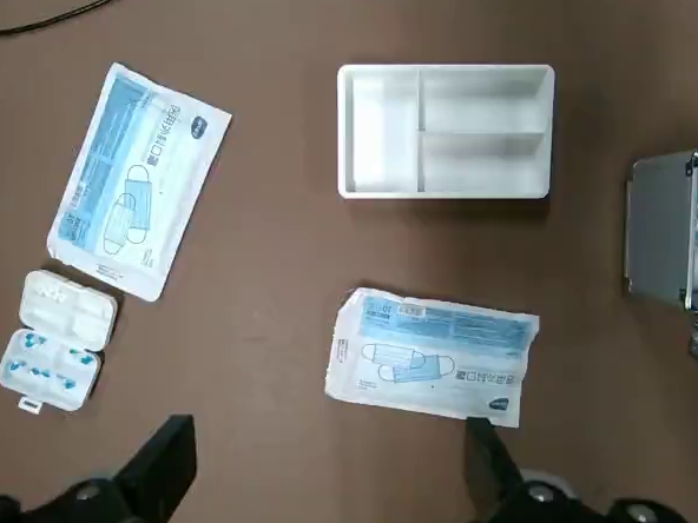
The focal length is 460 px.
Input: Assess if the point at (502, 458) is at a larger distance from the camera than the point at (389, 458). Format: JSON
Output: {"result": false}
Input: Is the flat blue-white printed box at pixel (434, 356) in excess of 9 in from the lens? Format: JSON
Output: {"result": true}
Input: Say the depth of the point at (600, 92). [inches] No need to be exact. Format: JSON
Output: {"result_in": 21}
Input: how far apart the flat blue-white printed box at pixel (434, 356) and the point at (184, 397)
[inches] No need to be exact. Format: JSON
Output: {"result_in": 13}
